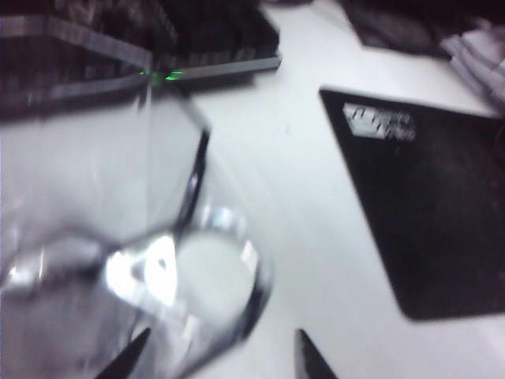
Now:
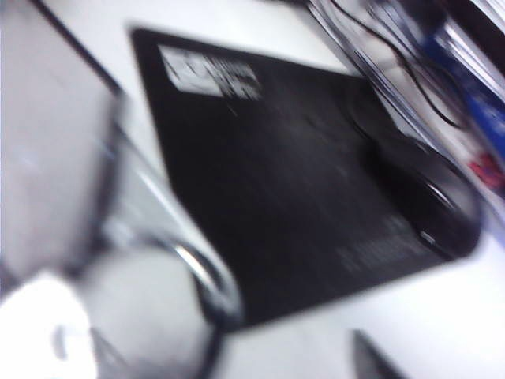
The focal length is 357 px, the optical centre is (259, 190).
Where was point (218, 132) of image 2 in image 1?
[389, 166]
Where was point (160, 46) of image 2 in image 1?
[345, 104]
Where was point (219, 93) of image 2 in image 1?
[386, 137]
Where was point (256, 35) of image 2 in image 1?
[407, 88]
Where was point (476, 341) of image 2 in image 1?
out of view
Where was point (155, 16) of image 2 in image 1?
[334, 82]
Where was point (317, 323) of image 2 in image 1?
[481, 319]
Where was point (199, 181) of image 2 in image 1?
[380, 202]
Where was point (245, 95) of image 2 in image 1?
[402, 138]
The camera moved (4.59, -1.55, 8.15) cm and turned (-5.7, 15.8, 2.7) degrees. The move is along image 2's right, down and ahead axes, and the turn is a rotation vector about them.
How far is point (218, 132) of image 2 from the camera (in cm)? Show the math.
Match in image 1: (389, 166)
Lens distortion: small
With the camera's turn undone = (389, 166) rotated by (5.7, -15.8, -2.7) degrees = (284, 129)
Parallax in x = 284 - 218 = 66 px
Pixels from centre = 284 - 259 = 25 px
Depth = (focal length * move right - pixels from centre * move ahead) / parallax = (357 * 4.59 - 25 * 8.15) / 66 = (1638.63 - 203.75) / 66 = 1434.88 / 66 = 21.7 cm
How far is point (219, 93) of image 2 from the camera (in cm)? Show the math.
Match in image 1: (386, 137)
Lens distortion: small
With the camera's turn undone = (386, 137) rotated by (5.7, -15.8, -2.7) degrees = (281, 100)
Parallax in x = 281 - 219 = 62 px
Pixels from centre = 281 - 259 = 22 px
Depth = (focal length * move right - pixels from centre * move ahead) / parallax = (357 * 4.59 - 22 * 8.15) / 62 = (1638.63 - 179.3) / 62 = 1459.33 / 62 = 23.5 cm
